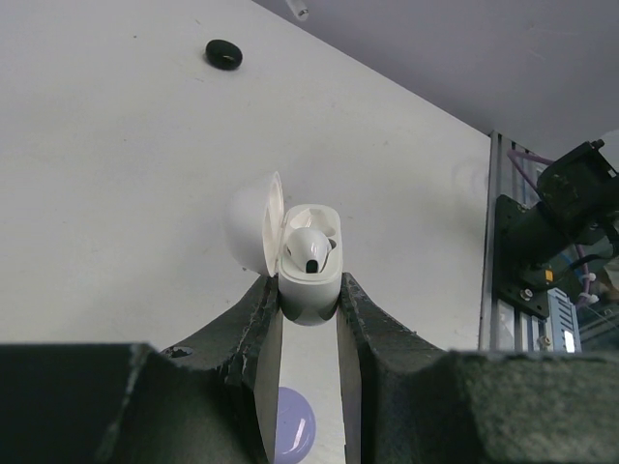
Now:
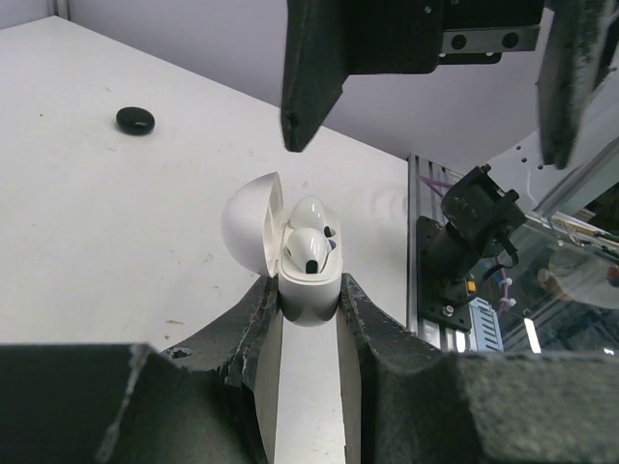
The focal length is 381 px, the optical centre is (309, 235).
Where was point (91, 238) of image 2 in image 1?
[177, 162]
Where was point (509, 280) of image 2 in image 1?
[592, 276]
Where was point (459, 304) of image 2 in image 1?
[539, 289]
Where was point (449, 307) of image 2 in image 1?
[528, 291]
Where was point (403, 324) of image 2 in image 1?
[478, 301]
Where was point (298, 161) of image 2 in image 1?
[380, 120]
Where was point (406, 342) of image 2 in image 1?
on the gripper
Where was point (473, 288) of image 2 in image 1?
[551, 278]
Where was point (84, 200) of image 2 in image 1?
[172, 125]
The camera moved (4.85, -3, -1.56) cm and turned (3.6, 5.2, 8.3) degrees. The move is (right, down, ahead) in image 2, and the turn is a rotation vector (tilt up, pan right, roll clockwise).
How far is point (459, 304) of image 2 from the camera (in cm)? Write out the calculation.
Same point in image 1: (539, 289)
Lens distortion: small
Without the rotation = (539, 289) rotated by (-3.6, -5.2, -8.3) degrees = (503, 280)
Parallax in x = 503 - 459 = 44 px
Pixels from centre = 503 - 309 = 194 px
Depth = (focal length * move right - pixels from centre * move ahead) / parallax = (381 * 4.85 - 194 * (-1.56)) / 44 = (1847.85 - (-302.64)) / 44 = 2150.49 / 44 = 48.9 cm
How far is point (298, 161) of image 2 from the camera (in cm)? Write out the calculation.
Same point in image 1: (380, 120)
Lens distortion: small
Without the rotation = (380, 120) rotated by (-3.6, -5.2, -8.3) degrees = (329, 140)
Parallax in x = 329 - 298 = 31 px
Pixels from centre = 329 - 309 = 20 px
Depth = (focal length * move right - pixels from centre * move ahead) / parallax = (381 * 4.85 - 20 * (-1.56)) / 31 = (1847.85 - (-31.2)) / 31 = 1879.05 / 31 = 60.6 cm
